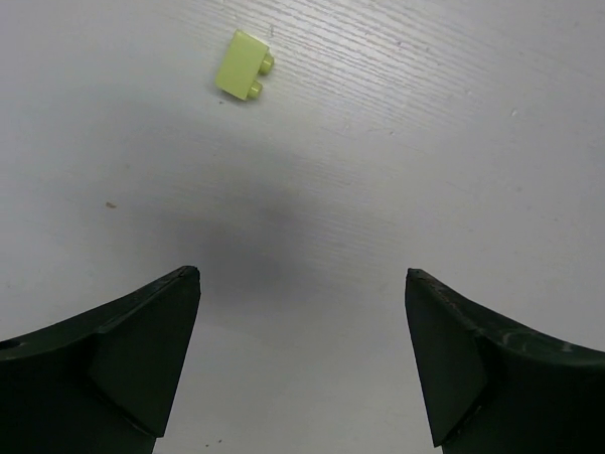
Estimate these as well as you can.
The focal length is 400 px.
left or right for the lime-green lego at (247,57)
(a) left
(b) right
(a)
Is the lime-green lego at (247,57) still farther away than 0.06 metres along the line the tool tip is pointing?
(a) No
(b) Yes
(b)
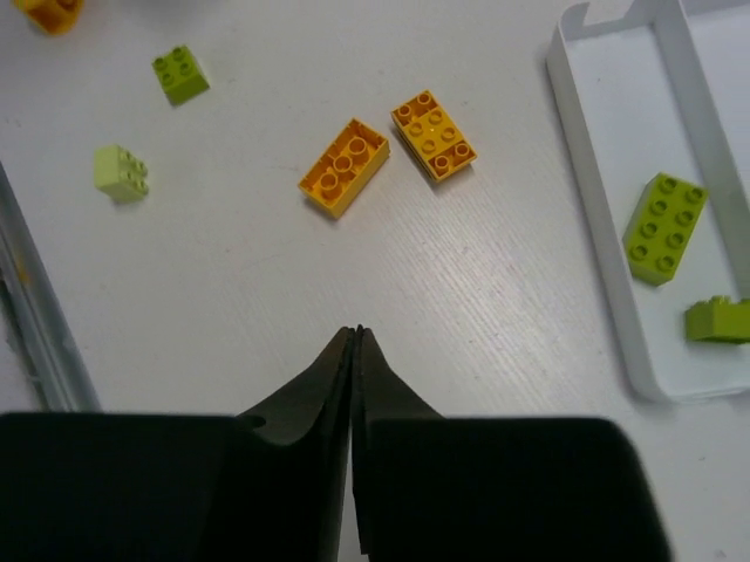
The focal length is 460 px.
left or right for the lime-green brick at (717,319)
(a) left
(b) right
(b)
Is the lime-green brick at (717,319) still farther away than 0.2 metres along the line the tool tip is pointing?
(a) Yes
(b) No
(b)
